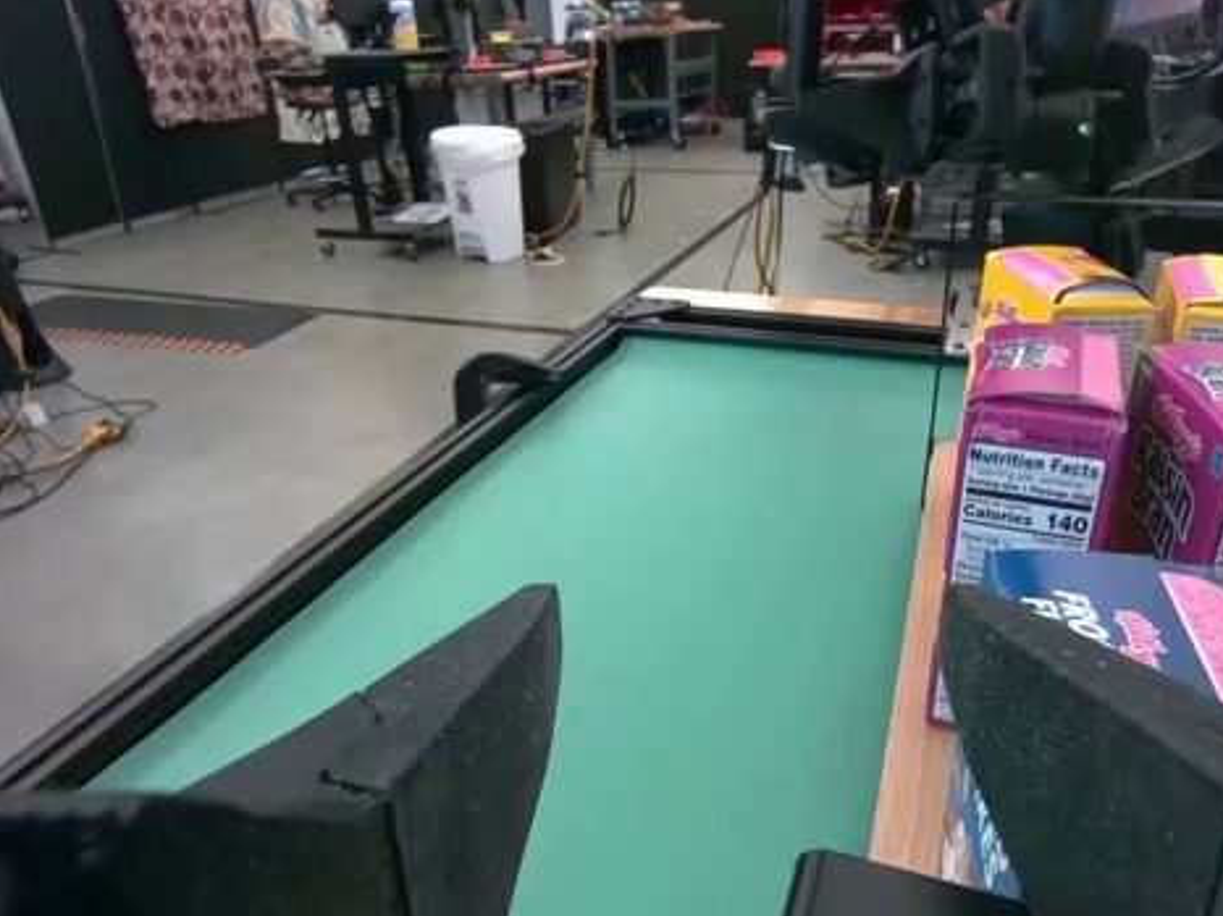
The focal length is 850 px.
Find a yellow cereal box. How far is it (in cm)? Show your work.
Pixel: (1051, 284)
Edge pixels: (982, 281), (1154, 331)
Size in pixels = sqrt((1154 - 982)^2 + (331 - 281)^2) = 179 px
True size ≈ 7.0 cm
Depth = focal length * true size / size in pixels = 850 * 7.0 / 179 = 33.2 cm
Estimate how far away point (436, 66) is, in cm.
327.6
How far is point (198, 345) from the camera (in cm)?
275.6
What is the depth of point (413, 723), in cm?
6.8
